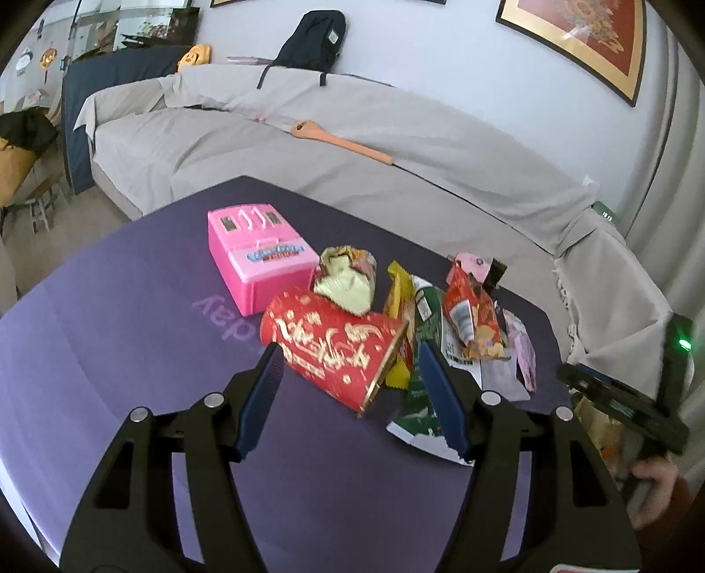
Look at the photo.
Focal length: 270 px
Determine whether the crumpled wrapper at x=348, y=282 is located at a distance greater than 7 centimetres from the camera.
Yep.
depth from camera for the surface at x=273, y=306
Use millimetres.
174 millimetres.
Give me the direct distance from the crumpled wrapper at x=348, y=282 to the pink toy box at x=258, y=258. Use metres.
0.09 metres.
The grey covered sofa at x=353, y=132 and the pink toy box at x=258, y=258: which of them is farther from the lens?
The grey covered sofa.
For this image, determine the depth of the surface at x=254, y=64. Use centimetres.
96 centimetres.
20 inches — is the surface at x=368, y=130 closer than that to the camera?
Nope.
